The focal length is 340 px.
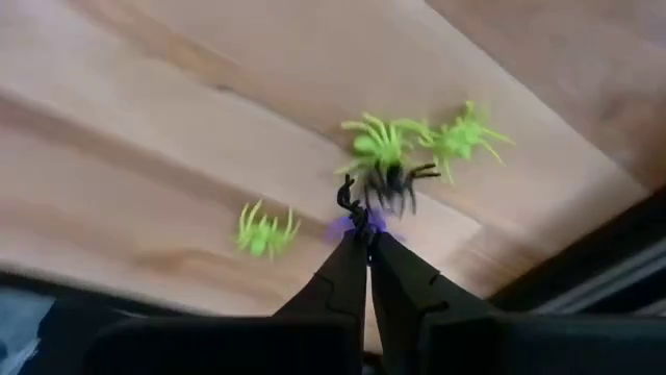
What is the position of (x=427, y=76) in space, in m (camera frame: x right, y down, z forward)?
(0.027, -0.034, 0.103)

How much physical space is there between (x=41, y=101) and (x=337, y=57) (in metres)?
0.091

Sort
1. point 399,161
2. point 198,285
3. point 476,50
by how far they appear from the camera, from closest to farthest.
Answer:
point 476,50
point 399,161
point 198,285

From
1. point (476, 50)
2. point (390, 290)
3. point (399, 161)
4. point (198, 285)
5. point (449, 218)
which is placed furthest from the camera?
point (198, 285)

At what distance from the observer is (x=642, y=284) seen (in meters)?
0.156

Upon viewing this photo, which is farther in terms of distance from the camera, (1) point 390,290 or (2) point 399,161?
(2) point 399,161

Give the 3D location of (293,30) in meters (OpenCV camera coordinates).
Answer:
(-0.013, -0.043, 0.092)

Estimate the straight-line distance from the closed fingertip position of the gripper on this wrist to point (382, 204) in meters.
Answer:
0.029

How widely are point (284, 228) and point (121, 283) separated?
8.9cm

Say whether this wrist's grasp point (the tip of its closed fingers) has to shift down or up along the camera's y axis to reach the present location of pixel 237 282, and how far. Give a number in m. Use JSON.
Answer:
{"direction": "down", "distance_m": 0.029}

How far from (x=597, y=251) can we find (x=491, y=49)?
12.0 cm

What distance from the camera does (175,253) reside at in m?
0.149

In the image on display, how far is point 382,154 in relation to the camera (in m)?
0.119

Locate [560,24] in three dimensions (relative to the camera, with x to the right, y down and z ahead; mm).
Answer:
(63, -46, 95)

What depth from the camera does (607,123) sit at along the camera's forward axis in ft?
0.385

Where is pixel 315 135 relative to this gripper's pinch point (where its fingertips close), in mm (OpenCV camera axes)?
(-19, -36, 5)

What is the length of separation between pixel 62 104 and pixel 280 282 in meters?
0.113

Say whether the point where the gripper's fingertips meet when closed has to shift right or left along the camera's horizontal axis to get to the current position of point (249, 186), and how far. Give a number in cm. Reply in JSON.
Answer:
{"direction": "left", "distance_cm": 4.5}

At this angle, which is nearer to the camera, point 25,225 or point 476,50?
point 476,50

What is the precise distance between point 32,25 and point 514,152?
15.2cm

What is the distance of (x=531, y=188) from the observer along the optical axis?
0.445ft

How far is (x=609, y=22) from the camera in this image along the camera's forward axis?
9.5 centimetres

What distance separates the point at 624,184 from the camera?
0.451 feet

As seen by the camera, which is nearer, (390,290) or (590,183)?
(390,290)

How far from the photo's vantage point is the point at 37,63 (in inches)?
3.68

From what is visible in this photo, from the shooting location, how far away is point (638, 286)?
157mm

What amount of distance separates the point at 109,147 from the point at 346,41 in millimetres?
86
